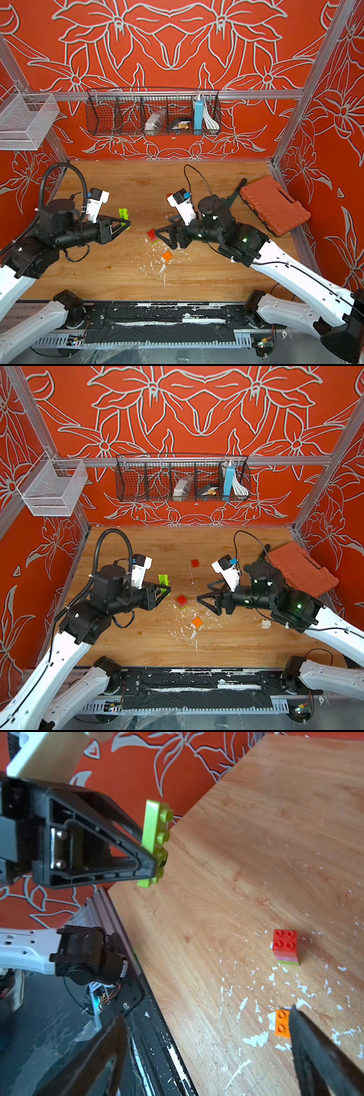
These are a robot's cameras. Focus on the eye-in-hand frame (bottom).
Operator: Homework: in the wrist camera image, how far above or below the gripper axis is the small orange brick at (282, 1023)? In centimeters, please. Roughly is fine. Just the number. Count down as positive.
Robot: 19
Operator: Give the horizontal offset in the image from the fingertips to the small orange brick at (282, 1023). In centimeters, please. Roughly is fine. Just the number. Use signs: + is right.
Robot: 10
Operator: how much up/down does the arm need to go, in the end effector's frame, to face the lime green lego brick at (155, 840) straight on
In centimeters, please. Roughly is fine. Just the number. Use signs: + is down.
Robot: -6
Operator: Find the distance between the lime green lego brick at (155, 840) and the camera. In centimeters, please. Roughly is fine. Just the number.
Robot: 16
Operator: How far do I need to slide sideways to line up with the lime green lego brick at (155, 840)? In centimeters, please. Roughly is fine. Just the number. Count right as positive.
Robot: -4
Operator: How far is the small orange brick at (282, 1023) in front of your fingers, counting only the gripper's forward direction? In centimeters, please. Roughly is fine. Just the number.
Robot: 13
